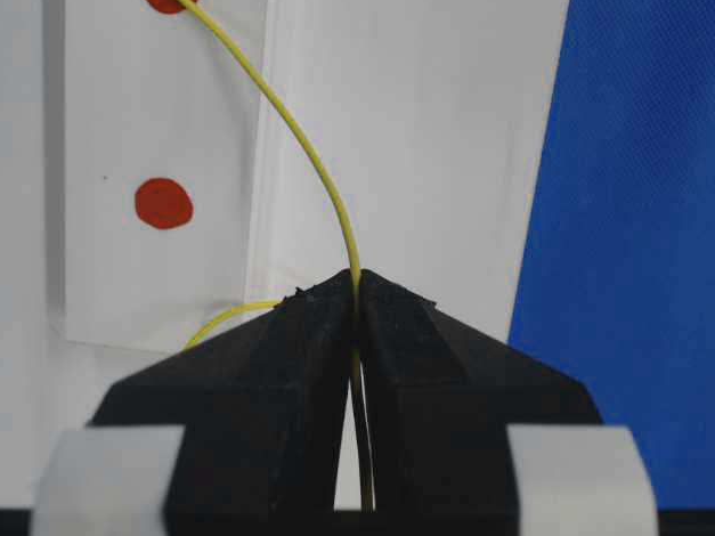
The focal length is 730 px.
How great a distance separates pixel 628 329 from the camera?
0.842ft

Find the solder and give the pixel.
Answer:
(323, 171)

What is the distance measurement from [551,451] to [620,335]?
20.4 cm

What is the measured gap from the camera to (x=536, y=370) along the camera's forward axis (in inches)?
3.33

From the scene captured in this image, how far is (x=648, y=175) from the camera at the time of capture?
24.1 cm

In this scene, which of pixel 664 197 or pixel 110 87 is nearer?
pixel 110 87

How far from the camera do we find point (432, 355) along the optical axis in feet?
0.31

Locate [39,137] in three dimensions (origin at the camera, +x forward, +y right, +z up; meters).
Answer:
(0.229, -0.101, 0.042)

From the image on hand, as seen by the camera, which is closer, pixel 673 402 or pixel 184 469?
pixel 184 469

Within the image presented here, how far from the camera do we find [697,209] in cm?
24.4

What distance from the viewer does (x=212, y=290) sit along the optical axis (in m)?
0.22

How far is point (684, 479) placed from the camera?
275 mm

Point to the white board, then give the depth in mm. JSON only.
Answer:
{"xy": [405, 130], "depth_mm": 233}

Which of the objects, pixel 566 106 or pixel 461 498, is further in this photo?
pixel 566 106

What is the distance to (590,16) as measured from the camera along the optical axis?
0.738 ft

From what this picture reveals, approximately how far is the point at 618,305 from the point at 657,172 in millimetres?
47

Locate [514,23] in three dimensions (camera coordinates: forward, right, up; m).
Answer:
(0.225, 0.049, 0.076)

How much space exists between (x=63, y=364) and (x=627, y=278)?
0.20 metres

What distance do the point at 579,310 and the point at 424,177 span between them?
0.240ft
